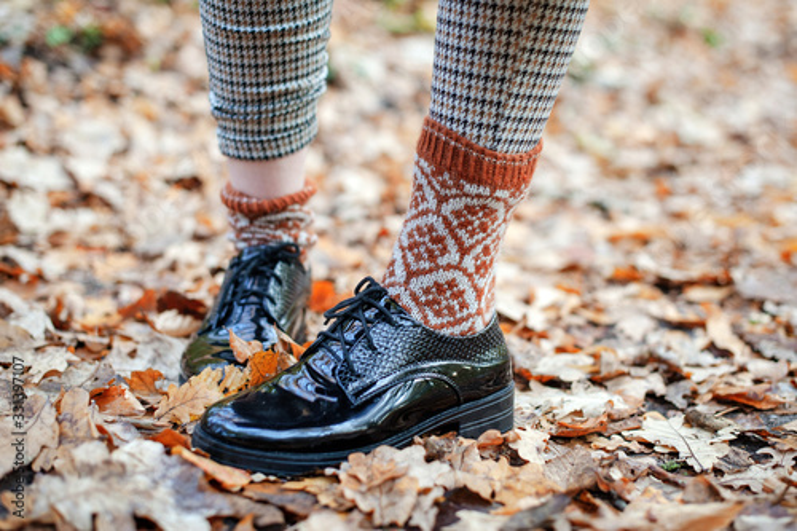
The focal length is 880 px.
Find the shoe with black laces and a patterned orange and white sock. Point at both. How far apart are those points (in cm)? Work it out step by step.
Shoe with black laces: pixel (365, 393), depth ≈ 68.2 cm
Patterned orange and white sock: pixel (455, 230), depth ≈ 69.0 cm
Difference in the image plane ≈ 14.4 cm
Depth difference = 69.0 - 68.2 = 0.8 cm
Straight-line distance = √(difference in the image plane² + depth difference²) = √(14.4² + 0.8²) = 14.4 cm
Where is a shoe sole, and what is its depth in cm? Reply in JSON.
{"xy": [316, 461], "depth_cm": 66.4}
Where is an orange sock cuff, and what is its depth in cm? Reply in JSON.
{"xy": [475, 158], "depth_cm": 66.4}
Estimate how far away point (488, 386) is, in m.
0.736
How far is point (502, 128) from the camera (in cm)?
66.6
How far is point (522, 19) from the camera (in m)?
0.634
